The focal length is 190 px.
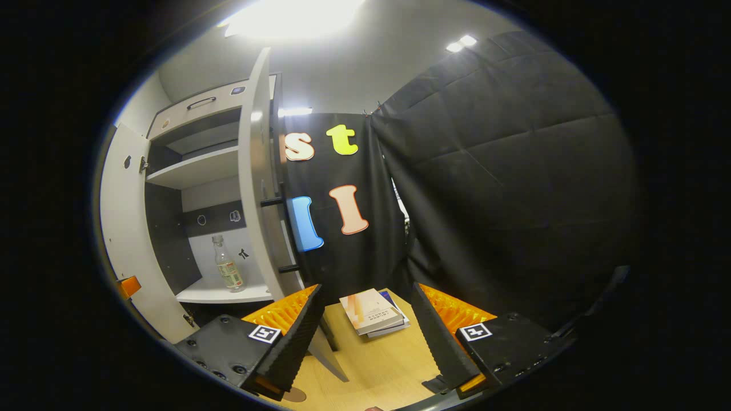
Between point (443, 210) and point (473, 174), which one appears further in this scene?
point (443, 210)

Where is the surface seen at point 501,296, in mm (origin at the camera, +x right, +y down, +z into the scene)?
(560, 408, 503)

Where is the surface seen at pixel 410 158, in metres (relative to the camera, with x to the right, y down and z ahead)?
(0.239, -0.313, 0.920)

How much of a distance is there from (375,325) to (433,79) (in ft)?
4.001

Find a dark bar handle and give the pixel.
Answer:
[280, 234]

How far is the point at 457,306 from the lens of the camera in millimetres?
93

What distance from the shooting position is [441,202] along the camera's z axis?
79.4cm

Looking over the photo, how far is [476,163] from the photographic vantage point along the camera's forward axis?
0.565m

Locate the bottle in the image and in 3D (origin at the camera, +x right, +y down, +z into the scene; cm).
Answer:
(228, 270), at (-39.0, 19.5, 37.2)

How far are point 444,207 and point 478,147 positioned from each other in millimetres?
354

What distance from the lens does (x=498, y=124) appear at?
429mm

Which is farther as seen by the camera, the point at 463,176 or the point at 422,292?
the point at 463,176

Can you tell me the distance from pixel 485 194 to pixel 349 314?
711mm

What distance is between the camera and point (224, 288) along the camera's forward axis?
0.394 m

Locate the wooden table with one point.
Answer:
(394,365)

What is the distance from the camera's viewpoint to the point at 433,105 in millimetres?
681

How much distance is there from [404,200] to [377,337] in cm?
83.0

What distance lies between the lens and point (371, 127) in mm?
1245

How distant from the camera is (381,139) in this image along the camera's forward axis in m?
1.163

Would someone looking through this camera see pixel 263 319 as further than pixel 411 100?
No
